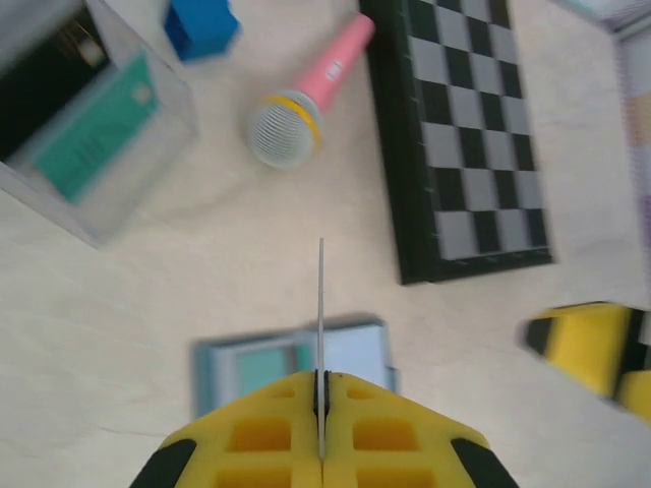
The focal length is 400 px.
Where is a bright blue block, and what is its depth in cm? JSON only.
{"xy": [201, 27], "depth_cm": 26.5}
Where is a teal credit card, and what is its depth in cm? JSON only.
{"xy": [100, 127], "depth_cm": 22.1}
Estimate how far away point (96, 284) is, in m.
0.24
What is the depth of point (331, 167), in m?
0.34
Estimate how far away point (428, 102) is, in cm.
35.1
